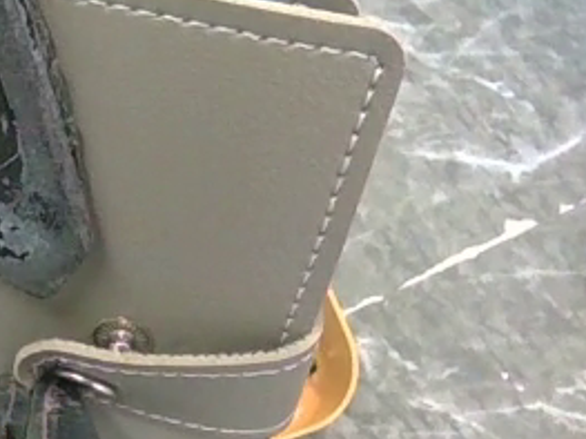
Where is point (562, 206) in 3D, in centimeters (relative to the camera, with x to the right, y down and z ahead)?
(15.6, -0.7, 63.0)

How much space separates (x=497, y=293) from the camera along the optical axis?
593 mm

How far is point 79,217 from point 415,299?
0.467 metres

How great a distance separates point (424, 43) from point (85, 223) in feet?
1.784

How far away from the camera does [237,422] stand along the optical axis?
137mm

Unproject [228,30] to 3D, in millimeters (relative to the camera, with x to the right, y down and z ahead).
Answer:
(-8, -21, 111)

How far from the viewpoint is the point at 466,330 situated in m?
0.576

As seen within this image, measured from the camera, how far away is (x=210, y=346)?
132mm

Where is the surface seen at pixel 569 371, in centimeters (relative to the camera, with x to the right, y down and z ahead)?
(15.1, 8.7, 59.0)

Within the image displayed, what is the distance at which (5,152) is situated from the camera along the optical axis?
0.365 feet

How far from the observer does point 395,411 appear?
54.3 centimetres

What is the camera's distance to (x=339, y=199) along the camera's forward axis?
0.402ft

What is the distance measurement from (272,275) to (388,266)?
45.2 centimetres

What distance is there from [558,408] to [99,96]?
1.665 feet

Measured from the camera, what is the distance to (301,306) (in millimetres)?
129

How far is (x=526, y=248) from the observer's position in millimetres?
610

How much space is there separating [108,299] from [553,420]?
487 mm
